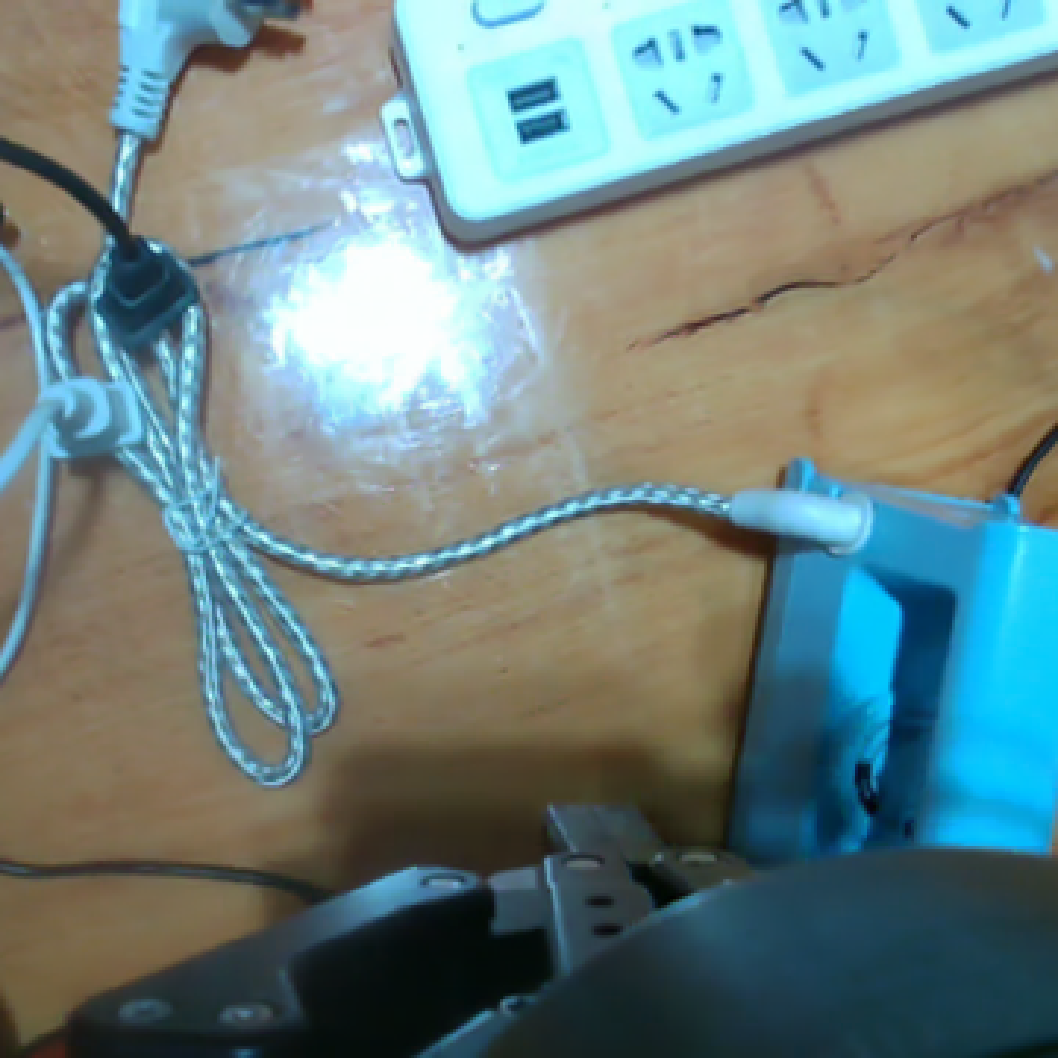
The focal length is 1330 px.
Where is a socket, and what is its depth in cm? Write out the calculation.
Position in the image: (677, 45)
Edge pixels: (624, 84), (740, 50)
Size in pixels = √((740 - 624)² + (84 - 50)²) = 121 px
True size ≈ 3.3 cm
Depth = focal length × true size / size in pixels = 1330 × 3.3 / 121 = 36.3 cm
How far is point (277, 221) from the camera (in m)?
0.40
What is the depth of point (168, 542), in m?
0.41
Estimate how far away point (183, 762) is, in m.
0.41
